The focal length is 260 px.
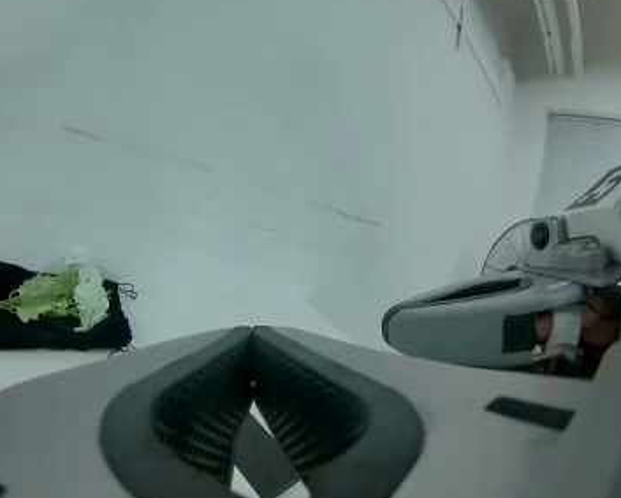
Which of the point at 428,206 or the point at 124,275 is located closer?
the point at 124,275

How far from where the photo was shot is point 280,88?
0.566 meters

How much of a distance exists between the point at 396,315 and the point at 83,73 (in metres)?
0.580

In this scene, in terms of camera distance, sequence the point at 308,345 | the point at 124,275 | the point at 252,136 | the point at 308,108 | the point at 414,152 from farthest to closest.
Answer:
the point at 414,152 → the point at 308,108 → the point at 252,136 → the point at 124,275 → the point at 308,345

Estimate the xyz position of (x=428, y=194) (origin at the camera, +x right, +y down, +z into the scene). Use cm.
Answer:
(54.4, -23.3, 119.4)

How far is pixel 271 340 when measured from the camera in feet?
0.335

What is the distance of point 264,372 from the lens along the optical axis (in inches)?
4.03

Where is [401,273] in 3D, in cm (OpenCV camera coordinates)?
(41.9, 11.7, 124.6)

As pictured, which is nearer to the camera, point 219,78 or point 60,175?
point 60,175

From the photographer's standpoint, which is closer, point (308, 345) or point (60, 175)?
point (308, 345)

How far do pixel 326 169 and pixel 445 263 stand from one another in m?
1.196

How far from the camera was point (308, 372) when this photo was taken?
8.4cm

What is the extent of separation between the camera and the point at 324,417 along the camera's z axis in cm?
7.8

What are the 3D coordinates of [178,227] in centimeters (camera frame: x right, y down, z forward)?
(-28.3, -4.0, 52.6)

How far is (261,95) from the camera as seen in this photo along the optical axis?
0.541m

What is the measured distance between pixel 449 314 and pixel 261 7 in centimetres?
69.2

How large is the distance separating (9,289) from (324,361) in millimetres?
540

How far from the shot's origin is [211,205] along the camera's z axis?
55.9 cm

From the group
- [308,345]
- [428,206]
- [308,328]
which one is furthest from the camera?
[428,206]

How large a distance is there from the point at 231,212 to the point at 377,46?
0.721 metres

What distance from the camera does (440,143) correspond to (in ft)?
3.794

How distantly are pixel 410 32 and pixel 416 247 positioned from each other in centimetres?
91.3

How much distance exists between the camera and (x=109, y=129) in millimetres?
366
